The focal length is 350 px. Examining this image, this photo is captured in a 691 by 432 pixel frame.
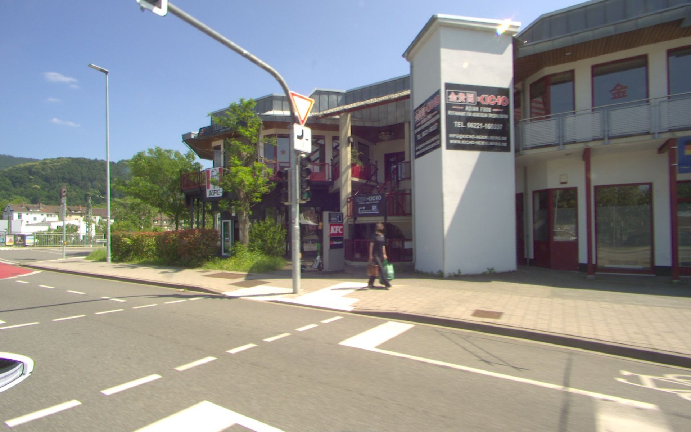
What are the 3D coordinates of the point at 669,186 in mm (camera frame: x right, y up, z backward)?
(10051, 1069, -10964)

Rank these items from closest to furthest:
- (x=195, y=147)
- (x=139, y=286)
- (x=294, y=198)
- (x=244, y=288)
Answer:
1. (x=294, y=198)
2. (x=244, y=288)
3. (x=139, y=286)
4. (x=195, y=147)

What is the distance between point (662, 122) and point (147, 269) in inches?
726

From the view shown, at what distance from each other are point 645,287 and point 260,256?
12.2 metres

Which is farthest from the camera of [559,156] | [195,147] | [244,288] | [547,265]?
[195,147]

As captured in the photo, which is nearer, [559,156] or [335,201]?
[559,156]

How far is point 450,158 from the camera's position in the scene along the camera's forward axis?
10878 mm

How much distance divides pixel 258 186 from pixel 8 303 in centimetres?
838

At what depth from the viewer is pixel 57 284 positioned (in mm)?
10626

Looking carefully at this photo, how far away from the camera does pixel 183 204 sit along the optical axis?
2823cm

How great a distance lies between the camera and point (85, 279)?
40.0 feet

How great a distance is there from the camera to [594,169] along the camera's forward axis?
1199 centimetres

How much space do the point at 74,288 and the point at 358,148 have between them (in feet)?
52.0

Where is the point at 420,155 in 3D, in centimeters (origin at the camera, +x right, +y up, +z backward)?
(263, 227, -1241)

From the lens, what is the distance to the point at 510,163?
11.4 meters

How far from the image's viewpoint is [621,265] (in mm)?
11761

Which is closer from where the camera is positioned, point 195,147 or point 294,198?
point 294,198

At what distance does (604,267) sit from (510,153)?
5158 mm

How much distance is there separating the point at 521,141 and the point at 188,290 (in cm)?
1122

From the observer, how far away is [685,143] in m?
9.60

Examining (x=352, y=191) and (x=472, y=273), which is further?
(x=352, y=191)

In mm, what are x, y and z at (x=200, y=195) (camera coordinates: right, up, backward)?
(-9676, 1719, -23522)

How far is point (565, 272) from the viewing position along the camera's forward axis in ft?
39.4
